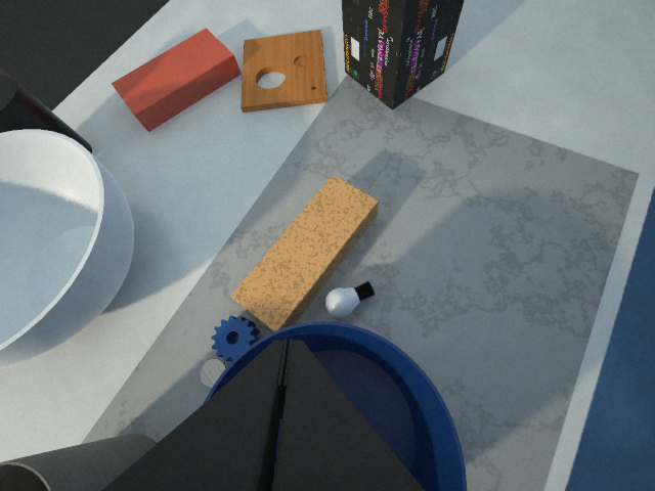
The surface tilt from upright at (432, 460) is 7°.
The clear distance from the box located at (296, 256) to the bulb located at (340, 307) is 1 cm.
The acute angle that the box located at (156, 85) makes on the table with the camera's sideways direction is 38°.
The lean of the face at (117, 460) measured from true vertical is 2°.
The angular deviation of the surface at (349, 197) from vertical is 90°.
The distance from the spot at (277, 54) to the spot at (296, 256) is 28 cm.
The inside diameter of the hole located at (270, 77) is 4 cm.
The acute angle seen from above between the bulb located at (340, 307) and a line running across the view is 24°.
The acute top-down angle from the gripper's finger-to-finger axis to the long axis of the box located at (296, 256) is 53°.
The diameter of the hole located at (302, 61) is 2 cm.
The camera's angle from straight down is 22°.
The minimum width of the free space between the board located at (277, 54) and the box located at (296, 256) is 12 cm.
